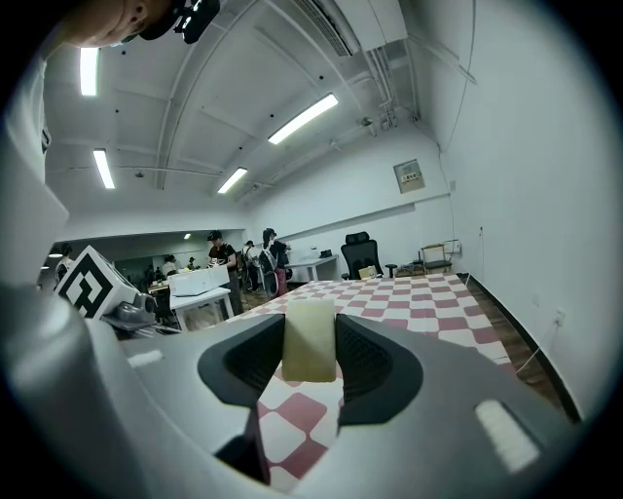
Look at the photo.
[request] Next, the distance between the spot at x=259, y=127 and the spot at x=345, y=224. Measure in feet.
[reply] 8.6
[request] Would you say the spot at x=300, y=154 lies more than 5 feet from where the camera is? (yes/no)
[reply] yes
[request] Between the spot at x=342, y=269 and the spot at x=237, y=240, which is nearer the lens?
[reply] spot at x=342, y=269
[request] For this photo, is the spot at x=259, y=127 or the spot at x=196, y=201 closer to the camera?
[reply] spot at x=259, y=127
